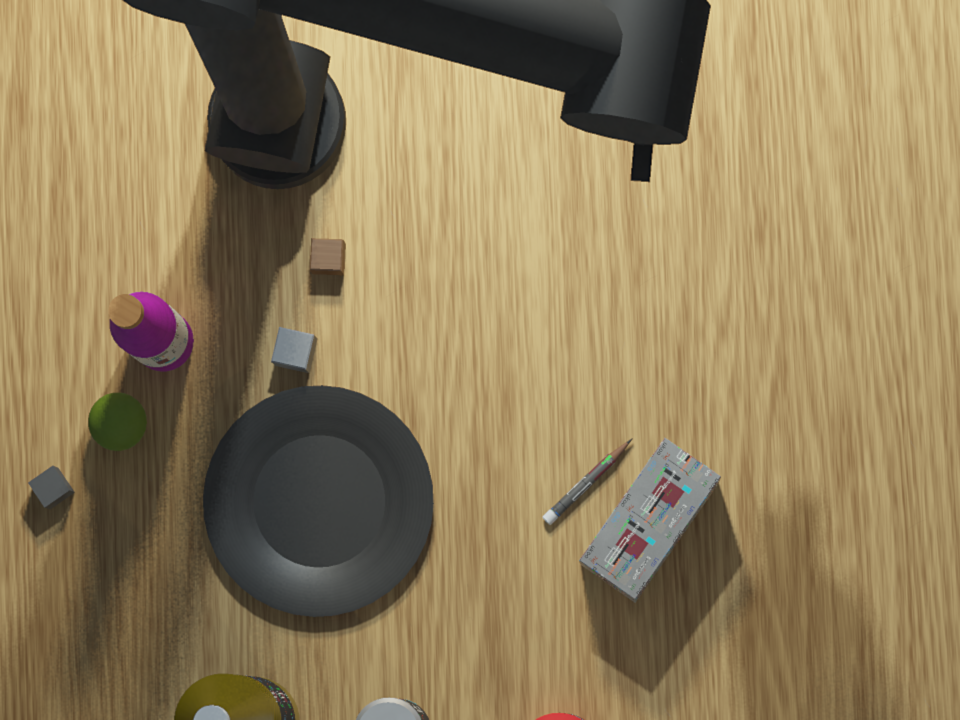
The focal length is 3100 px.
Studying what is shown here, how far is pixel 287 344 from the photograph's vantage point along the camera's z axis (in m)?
2.999

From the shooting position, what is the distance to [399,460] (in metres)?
3.005

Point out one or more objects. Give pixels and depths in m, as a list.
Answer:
- bottle [150,330]: 2.869 m
- box [650,520]: 2.917 m

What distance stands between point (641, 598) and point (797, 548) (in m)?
0.158

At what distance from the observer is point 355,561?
3.001 meters

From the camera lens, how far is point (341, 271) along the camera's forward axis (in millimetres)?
3011

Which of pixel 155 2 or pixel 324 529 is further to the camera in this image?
pixel 324 529

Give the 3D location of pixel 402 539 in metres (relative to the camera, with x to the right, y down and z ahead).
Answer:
(-0.075, 0.173, 2.995)

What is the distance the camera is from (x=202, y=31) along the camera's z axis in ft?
8.114

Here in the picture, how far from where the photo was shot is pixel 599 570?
2.914 meters

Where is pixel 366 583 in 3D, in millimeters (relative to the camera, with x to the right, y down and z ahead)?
(-109, 215, 2992)

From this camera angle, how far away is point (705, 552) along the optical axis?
2991mm

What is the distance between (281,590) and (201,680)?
24.5 cm

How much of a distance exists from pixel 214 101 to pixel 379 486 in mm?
404

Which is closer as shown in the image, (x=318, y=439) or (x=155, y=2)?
(x=155, y=2)

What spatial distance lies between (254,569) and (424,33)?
0.795 metres

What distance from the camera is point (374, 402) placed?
3.009m
